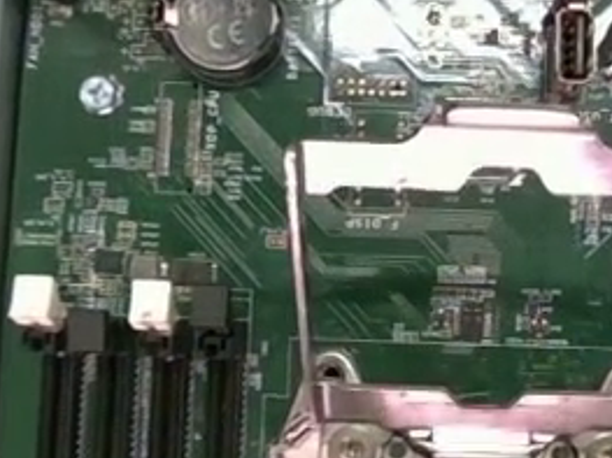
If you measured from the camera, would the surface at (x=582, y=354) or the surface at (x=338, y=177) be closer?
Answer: It's the surface at (x=338, y=177).
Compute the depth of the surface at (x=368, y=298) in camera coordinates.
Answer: It's 173 millimetres away.
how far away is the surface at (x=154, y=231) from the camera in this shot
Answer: Approximately 180 millimetres.
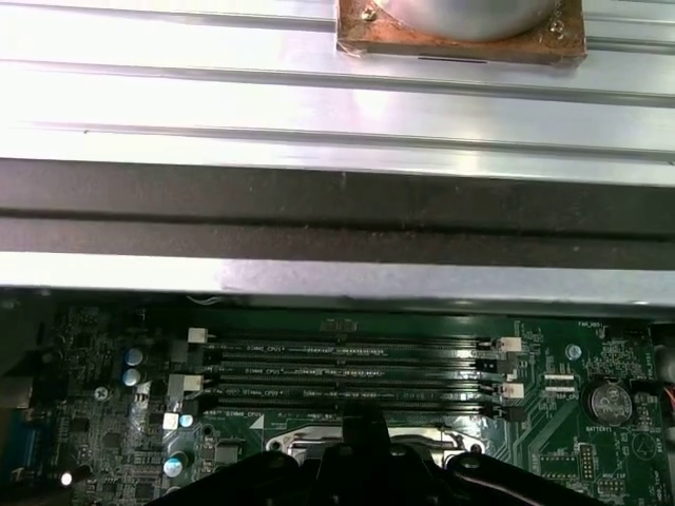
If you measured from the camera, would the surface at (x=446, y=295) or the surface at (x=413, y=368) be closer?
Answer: It's the surface at (x=446, y=295).
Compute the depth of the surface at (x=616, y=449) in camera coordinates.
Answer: It's 201 millimetres away.
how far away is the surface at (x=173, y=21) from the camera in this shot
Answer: Approximately 259 millimetres.
